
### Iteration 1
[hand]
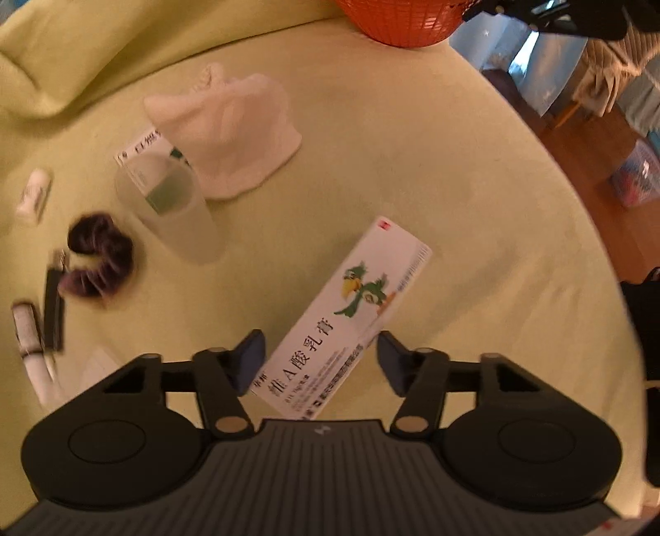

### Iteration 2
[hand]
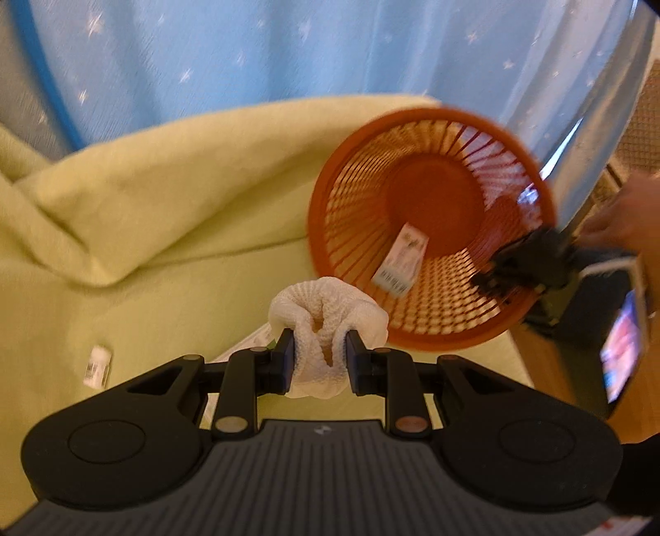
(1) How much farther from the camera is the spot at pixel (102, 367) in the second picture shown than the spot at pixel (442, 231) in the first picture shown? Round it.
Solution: 8 cm

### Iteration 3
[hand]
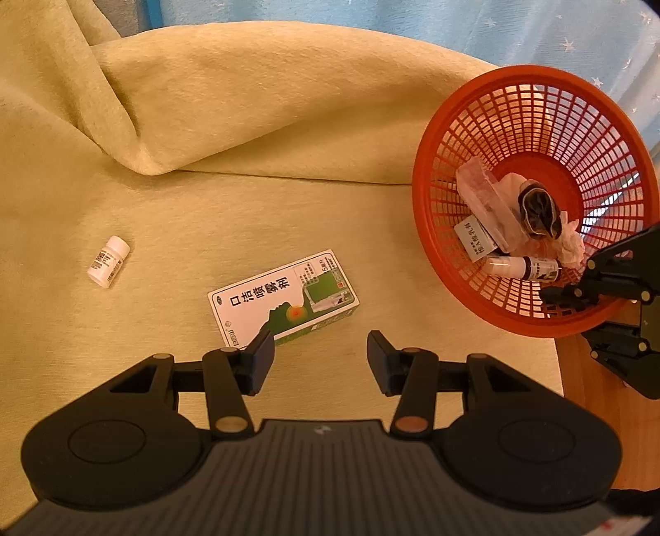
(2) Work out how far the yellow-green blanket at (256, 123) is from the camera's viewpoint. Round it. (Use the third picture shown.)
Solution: 27 cm
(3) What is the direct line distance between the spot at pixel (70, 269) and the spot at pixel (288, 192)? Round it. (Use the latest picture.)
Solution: 25 cm
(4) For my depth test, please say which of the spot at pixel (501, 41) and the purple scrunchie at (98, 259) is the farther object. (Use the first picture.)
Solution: the spot at pixel (501, 41)
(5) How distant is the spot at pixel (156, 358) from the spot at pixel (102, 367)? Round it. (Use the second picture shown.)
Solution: 7 cm
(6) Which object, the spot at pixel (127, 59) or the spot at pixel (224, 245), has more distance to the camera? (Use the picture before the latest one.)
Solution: the spot at pixel (224, 245)
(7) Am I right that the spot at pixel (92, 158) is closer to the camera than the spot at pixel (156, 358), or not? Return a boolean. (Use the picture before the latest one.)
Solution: true
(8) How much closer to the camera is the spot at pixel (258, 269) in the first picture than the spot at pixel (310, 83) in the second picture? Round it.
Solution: 19 cm
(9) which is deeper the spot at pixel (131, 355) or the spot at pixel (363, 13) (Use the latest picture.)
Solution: the spot at pixel (363, 13)
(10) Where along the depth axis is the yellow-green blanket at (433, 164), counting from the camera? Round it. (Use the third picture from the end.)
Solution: 21 cm
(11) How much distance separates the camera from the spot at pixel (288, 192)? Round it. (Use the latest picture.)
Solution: 34 cm
